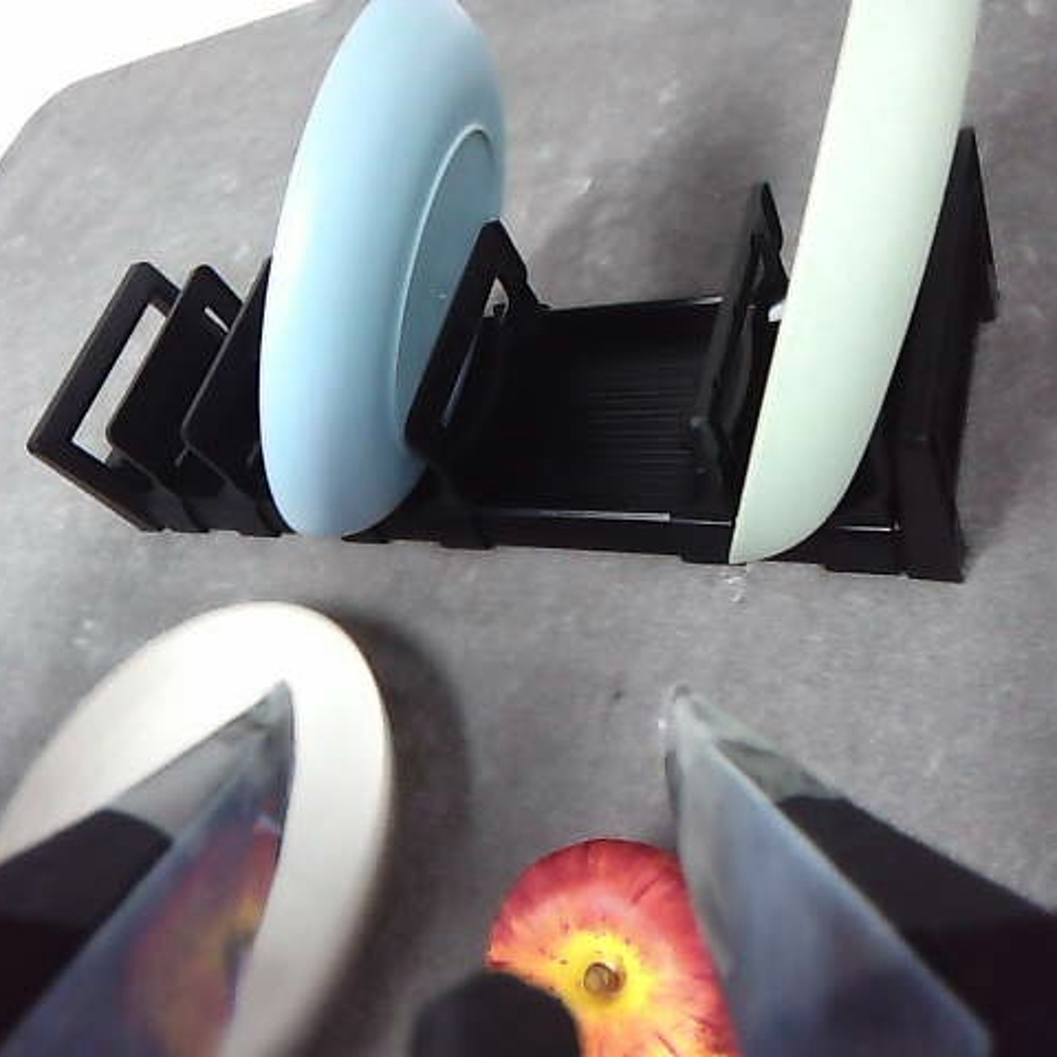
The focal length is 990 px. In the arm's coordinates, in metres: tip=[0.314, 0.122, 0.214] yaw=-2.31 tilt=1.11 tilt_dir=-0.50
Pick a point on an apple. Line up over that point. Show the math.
Apple: pixel (593, 925)
Where the gripper would land: (781, 1036)
Offset right in the image: about -0.031 m
Offset up in the image: about 0.016 m
Image right, in the arm's axes = (cos(yaw), sin(yaw)) = (cos(-2.31), sin(-2.31)) = (-0.674, -0.739)
Image up, in the arm's axes = (-sin(yaw), cos(yaw)) = (0.739, -0.674)
Move = offset right * image right + offset up * image up = -0.031 * (-0.674, -0.739) + 0.016 * (0.739, -0.674) = (0.033, 0.012) m
Target = tip + move = (0.314, 0.122) + (0.033, 0.012) = (0.347, 0.134) m
Distance to move = sqrt(0.033^2 + 0.012^2) = 0.035 m
Lined up before moving (within 0.02 m)? 0.035 >= 0.02, so no
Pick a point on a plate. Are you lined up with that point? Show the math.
Plate: pixel (393, 192)
Where the gripper would land: (781, 1036)
Offset right in the image: about -0.041 m
Offset up in the image: about 0.192 m
Image right, in the arm's axes = (cos(yaw), sin(yaw)) = (cos(-2.31), sin(-2.31)) = (-0.674, -0.739)
Image up, in the arm's axes = (-sin(yaw), cos(yaw)) = (0.739, -0.674)
Move = offset right * image right + offset up * image up = -0.041 * (-0.674, -0.739) + 0.192 * (0.739, -0.674) = (0.170, -0.099) m
Target = tip + move = (0.314, 0.122) + (0.170, -0.099) = (0.484, 0.023) m
Distance to move = sqrt(0.170^2 + (-0.099)^2) = 0.197 m
Lined up (within 0.02 m)? 0.197 >= 0.02, so no
